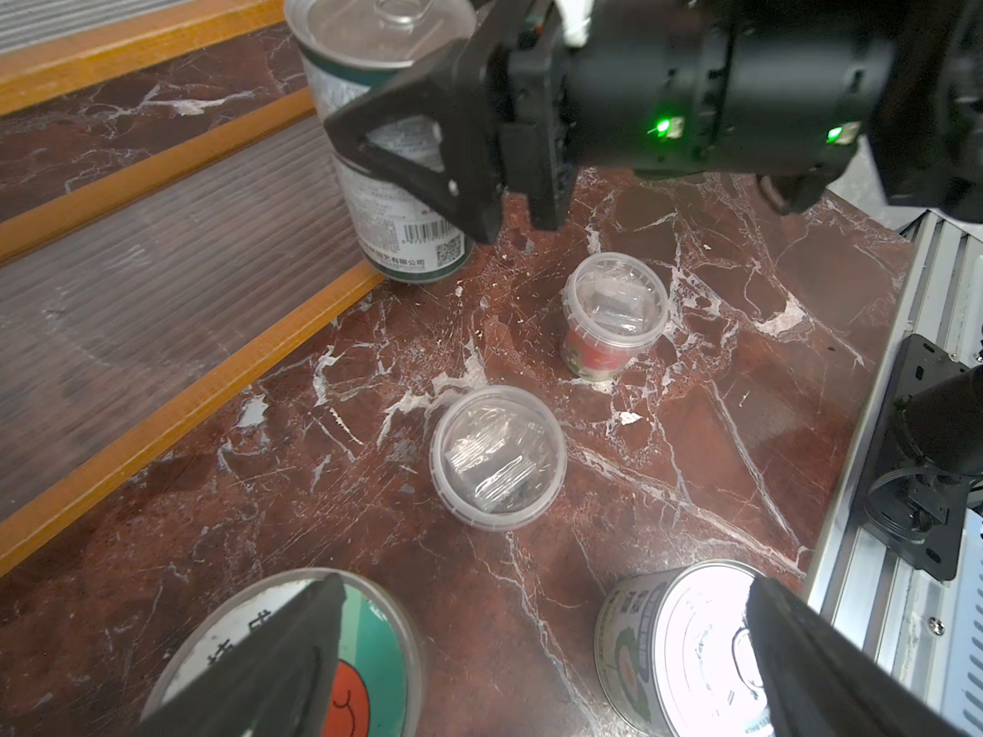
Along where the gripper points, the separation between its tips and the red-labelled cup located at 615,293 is 8.0 inches.
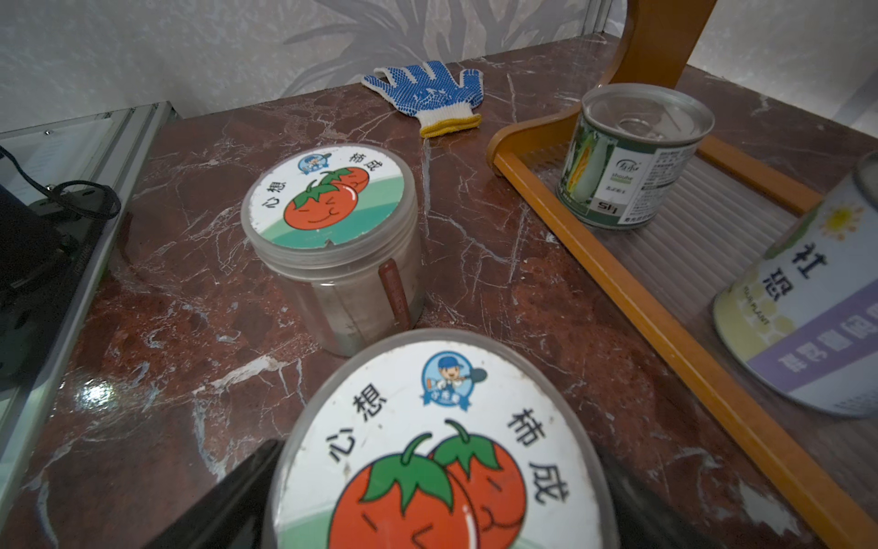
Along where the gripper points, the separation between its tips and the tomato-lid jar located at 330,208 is 3.1 inches.
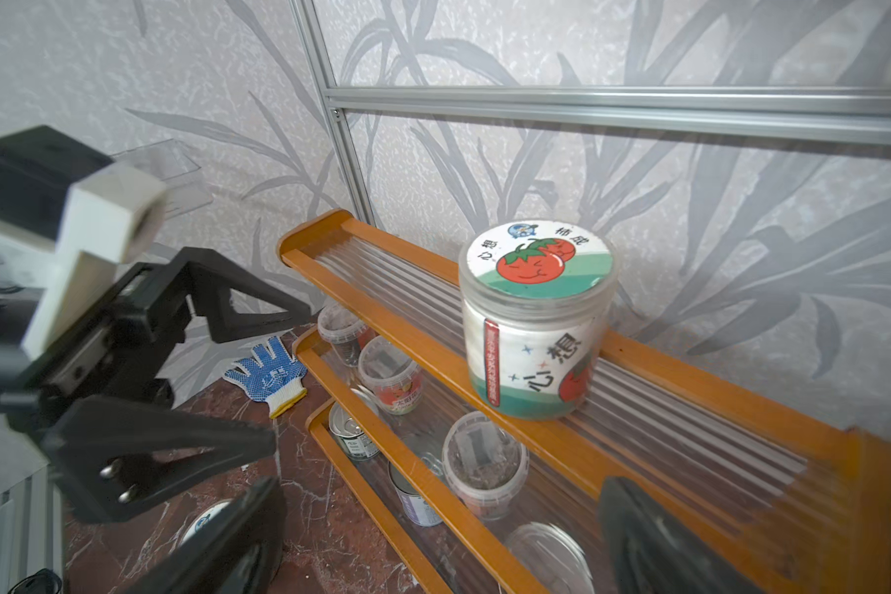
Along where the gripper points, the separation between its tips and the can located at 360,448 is 10.8 inches.
